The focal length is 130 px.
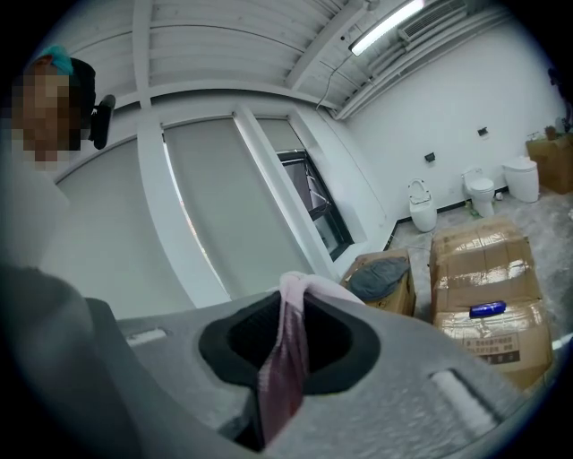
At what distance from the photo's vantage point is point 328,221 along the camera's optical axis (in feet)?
6.681

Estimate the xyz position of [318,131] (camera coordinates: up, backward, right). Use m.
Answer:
(1.456, -1.816, 0.463)

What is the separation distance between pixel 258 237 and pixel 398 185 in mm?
2883

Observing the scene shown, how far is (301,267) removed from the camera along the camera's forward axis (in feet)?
4.384

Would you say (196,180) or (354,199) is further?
(354,199)

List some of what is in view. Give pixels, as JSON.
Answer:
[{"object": "cloth", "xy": [285, 359]}]

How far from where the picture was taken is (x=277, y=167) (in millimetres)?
1233

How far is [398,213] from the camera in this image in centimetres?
243.3

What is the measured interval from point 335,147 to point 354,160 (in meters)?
0.488

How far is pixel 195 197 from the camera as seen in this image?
987mm

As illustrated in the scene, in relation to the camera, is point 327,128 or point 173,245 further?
point 327,128

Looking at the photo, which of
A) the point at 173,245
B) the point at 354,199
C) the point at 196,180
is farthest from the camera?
the point at 354,199

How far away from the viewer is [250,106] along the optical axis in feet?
4.352

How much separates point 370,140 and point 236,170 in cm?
276.8

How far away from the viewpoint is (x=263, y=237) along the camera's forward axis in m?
1.214

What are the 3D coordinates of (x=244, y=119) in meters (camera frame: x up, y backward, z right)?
(1.183, -1.245, -0.482)

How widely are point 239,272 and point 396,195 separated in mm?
3126

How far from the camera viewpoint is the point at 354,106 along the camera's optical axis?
80.60 inches
